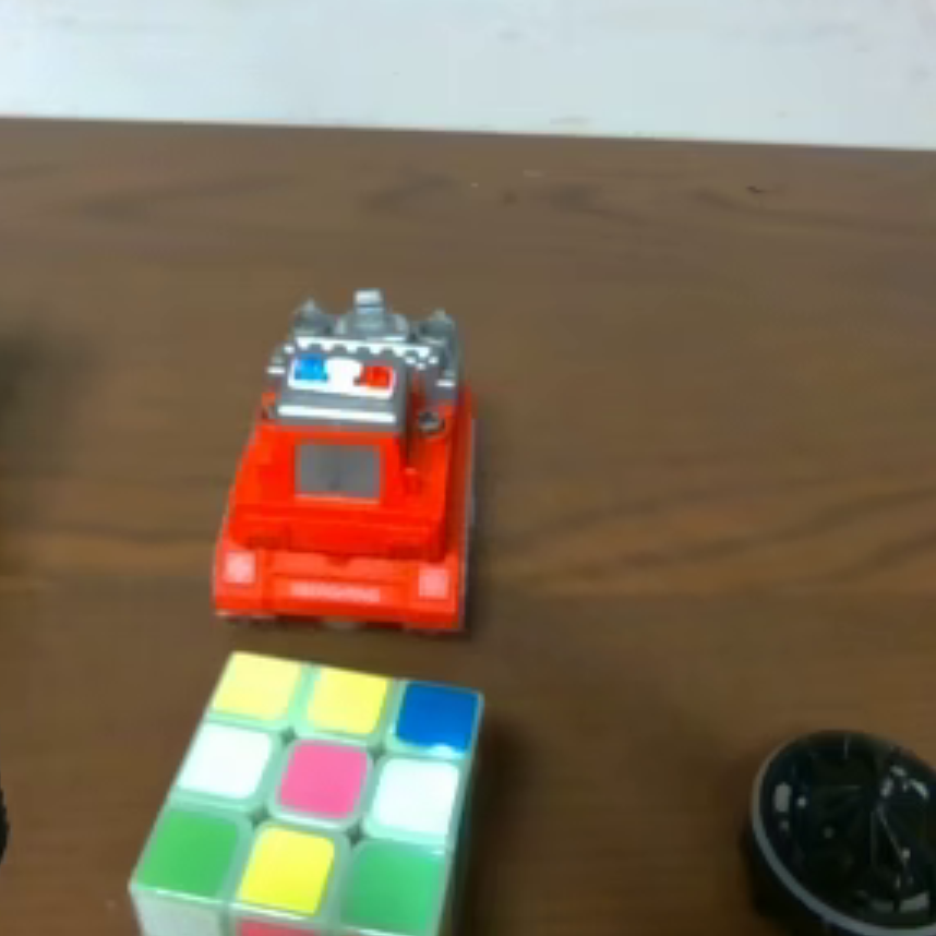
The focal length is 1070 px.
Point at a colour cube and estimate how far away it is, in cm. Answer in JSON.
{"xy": [296, 872], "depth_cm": 18.9}
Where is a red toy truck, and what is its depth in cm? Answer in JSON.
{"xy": [342, 548], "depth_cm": 28.8}
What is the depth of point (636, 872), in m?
0.254
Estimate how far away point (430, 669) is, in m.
0.298
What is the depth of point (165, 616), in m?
0.308
